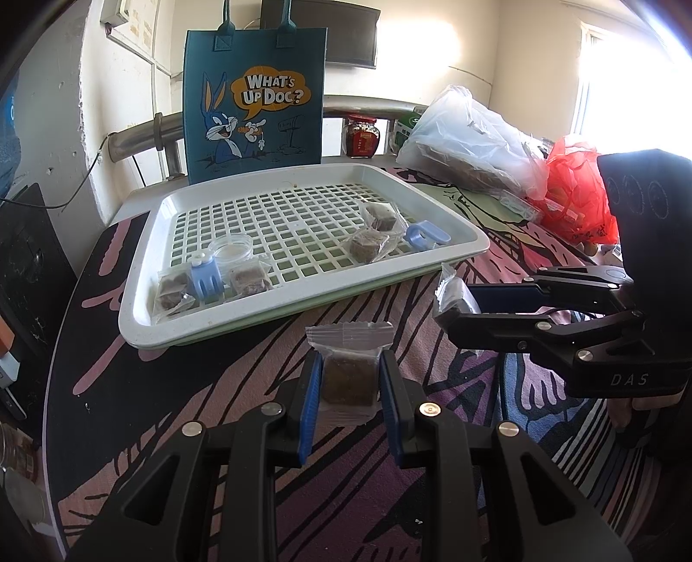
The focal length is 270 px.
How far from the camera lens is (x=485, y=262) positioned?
0.264 m

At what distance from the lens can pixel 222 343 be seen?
6.41 inches

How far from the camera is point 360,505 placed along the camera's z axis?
98 millimetres

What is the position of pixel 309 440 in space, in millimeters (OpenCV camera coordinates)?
(-13, 49, 76)

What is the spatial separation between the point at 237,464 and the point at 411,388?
2.55 inches

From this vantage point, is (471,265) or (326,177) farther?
(326,177)

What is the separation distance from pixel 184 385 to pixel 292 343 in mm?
78

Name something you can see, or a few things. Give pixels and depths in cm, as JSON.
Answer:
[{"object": "tote", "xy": [255, 100], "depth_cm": 35.6}, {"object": "tray", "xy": [143, 303], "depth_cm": 14.4}]

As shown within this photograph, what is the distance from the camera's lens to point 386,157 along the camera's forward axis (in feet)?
1.937

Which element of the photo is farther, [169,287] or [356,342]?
[169,287]

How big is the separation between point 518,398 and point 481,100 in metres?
2.691

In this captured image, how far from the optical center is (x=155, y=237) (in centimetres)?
20.2

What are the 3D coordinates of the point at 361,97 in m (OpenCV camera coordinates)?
(0.033, -0.472, 0.528)

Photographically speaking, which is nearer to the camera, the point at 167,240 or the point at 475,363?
the point at 475,363

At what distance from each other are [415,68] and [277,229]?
2003mm

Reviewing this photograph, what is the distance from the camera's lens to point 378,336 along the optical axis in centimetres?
11.6

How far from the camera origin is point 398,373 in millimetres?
98

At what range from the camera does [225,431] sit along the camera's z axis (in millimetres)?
69
